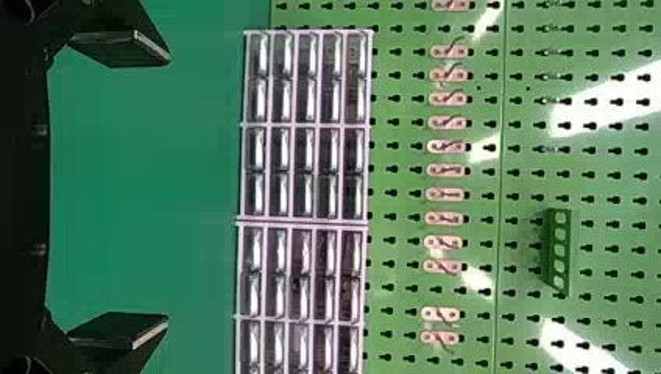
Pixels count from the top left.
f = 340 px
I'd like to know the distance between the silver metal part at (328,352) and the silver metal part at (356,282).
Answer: ~0.131 metres
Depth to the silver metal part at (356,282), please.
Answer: ~0.561 metres
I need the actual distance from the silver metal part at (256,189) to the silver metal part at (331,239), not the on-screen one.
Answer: ~0.154 metres
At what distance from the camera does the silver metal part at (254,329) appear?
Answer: ~0.578 metres
